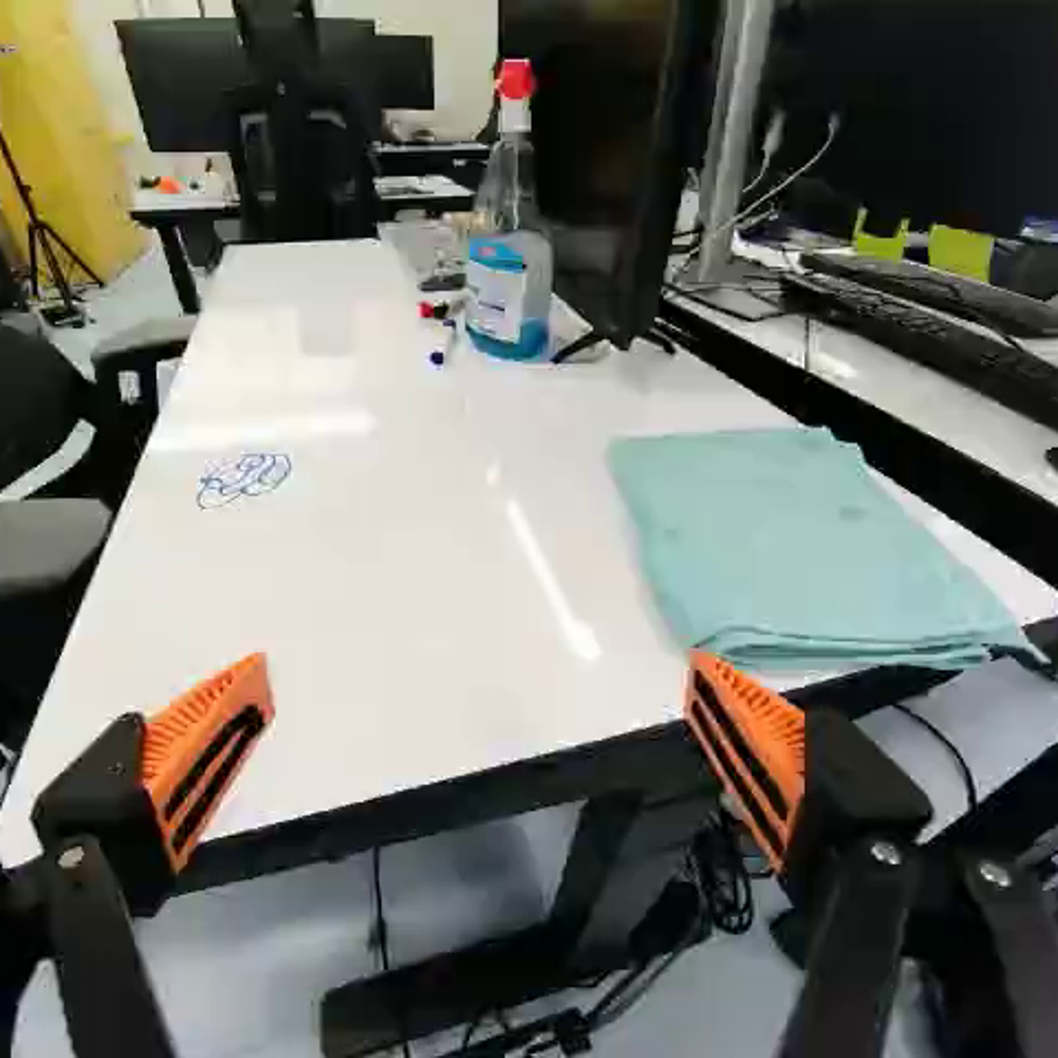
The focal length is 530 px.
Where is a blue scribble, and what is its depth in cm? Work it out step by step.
Pixel: (243, 477)
Opposite edges: (198, 487), (292, 466)
Apparent span = sqrt((292 - 198)^2 + (487 - 466)^2) = 96 px
True span: about 7.4 cm
Depth = focal length * true span / apparent span = 530 * 7.4 / 96 = 40.9 cm
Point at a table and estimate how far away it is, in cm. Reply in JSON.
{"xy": [389, 576], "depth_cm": 33.8}
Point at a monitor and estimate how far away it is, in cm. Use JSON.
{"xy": [609, 133], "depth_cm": 49.2}
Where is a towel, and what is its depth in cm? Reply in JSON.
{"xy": [807, 543], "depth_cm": 34.7}
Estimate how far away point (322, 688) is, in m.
0.272
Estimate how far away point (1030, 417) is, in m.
0.508
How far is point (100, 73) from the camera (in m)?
3.938
